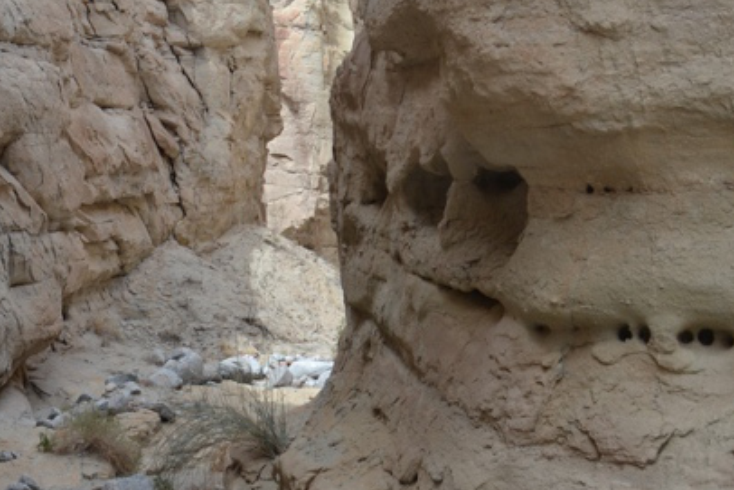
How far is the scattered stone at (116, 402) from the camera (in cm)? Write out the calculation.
Edge pixels: (99, 408), (135, 398)
Physical size: about 27.0 cm
Size in pixels = sqrt((135 - 99)^2 + (408 - 398)^2) = 37 px
Focal length: about 1060 px
Distance from the camera = focal length * physical size / size in pixels = 1060 * 27.0 / 37 = 773.5 cm
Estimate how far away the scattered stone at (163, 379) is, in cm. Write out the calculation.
Edge pixels: (149, 373), (182, 384)
Physical size: about 28.8 cm
Size in pixels = sqrt((182 - 149)^2 + (384 - 373)^2) = 35 px
Distance from the camera = focal length * physical size / size in pixels = 1060 * 28.8 / 35 = 872.2 cm
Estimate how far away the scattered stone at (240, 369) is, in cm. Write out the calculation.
Edge pixels: (218, 369), (262, 369)
Physical size: about 38.2 cm
Size in pixels = 262 - 218 = 44 px
Distance from the camera = focal length * physical size / size in pixels = 1060 * 38.2 / 44 = 920.3 cm
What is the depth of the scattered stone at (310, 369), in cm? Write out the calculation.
Edge pixels: (288, 372), (333, 364)
Physical size: about 39.6 cm
Size in pixels = sqrt((333 - 288)^2 + (372 - 364)^2) = 46 px
Distance from the camera = focal length * physical size / size in pixels = 1060 * 39.6 / 46 = 912.5 cm
